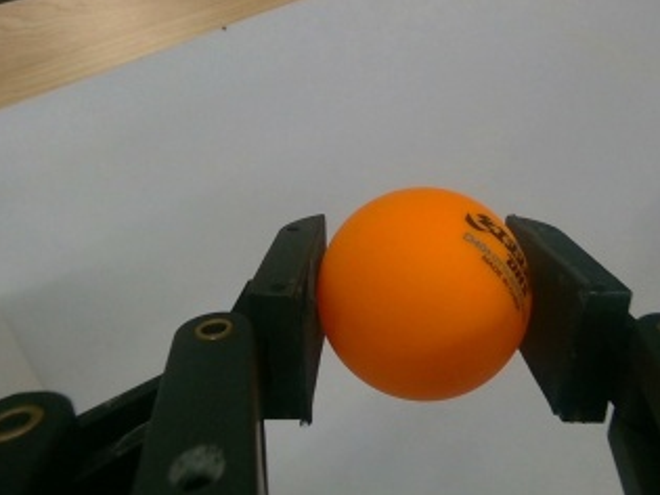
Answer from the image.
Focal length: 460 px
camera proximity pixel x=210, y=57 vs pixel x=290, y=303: Pixel x=290, y=303
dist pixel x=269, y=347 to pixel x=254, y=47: 11 inches
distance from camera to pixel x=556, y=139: 12 inches
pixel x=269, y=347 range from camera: 3 inches
